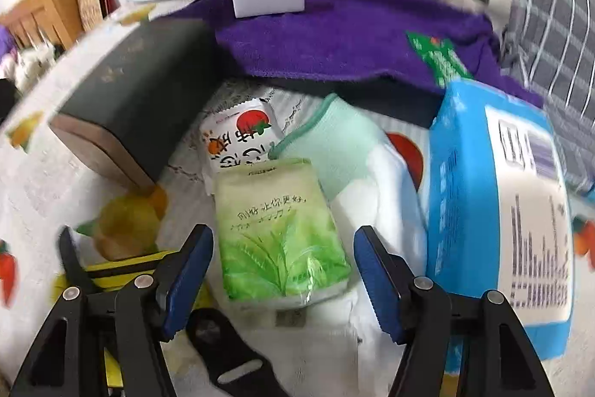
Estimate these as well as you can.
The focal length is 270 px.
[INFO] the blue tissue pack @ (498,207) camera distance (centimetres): 8.7
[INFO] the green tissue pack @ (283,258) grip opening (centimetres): 5.1
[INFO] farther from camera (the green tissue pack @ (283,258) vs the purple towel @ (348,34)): purple towel
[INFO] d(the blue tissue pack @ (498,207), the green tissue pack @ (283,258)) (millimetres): 97
